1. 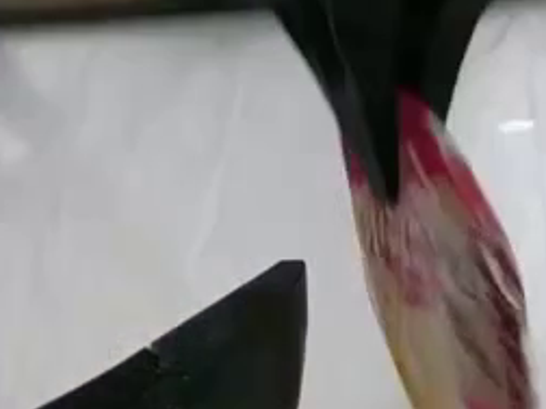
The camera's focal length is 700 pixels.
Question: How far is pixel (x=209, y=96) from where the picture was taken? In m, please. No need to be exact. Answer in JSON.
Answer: {"answer_m": 0.50}

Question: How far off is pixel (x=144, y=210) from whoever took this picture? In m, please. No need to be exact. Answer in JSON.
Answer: {"answer_m": 0.46}

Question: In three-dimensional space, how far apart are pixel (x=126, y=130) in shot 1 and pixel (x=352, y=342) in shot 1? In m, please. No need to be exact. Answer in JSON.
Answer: {"answer_m": 0.22}

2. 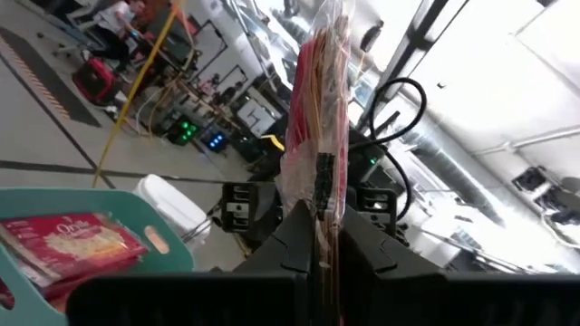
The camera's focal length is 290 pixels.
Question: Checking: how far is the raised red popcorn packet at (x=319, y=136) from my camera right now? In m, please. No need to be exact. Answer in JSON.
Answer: {"answer_m": 0.09}

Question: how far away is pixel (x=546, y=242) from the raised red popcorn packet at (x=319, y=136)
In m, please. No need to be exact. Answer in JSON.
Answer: {"answer_m": 4.87}

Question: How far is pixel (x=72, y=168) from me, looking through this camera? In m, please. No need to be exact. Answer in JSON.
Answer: {"answer_m": 2.16}

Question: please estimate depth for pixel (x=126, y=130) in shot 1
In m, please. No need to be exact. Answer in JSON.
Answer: {"answer_m": 0.50}

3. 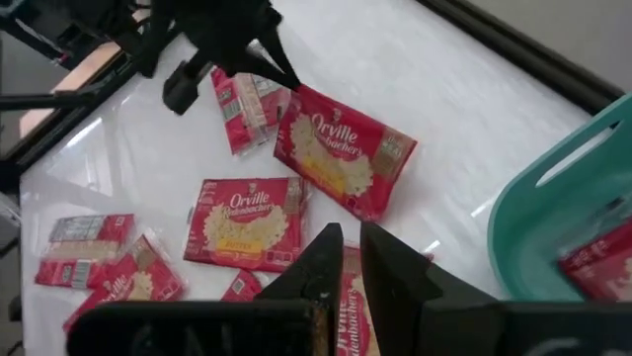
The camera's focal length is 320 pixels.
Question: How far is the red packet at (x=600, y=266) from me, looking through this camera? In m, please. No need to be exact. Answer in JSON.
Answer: {"answer_m": 0.23}

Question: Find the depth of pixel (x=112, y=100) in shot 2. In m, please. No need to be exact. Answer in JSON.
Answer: {"answer_m": 3.53}

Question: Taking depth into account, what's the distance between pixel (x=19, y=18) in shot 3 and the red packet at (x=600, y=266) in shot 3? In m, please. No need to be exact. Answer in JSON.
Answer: {"answer_m": 2.96}

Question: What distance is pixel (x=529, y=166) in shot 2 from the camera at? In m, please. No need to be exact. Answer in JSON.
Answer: {"answer_m": 3.37}

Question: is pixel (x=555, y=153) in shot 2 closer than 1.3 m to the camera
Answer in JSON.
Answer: {"answer": false}

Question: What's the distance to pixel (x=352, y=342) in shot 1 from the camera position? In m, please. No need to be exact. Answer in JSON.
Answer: {"answer_m": 0.38}

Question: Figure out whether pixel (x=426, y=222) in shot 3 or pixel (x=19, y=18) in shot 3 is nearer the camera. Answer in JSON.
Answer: {"answer": "pixel (x=426, y=222) in shot 3"}

